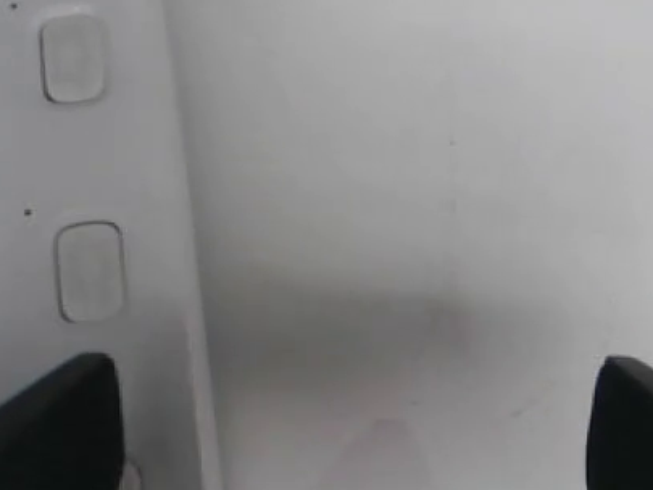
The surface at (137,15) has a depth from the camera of 15.5cm.
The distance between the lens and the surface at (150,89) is 15.1cm.
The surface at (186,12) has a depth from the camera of 18.6cm.
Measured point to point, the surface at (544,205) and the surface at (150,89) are 8.9cm apart.
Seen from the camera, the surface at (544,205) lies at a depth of 17.9cm.
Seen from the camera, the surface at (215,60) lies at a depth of 18.4cm.
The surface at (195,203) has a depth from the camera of 17.6cm.
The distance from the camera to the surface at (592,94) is 18.5cm.
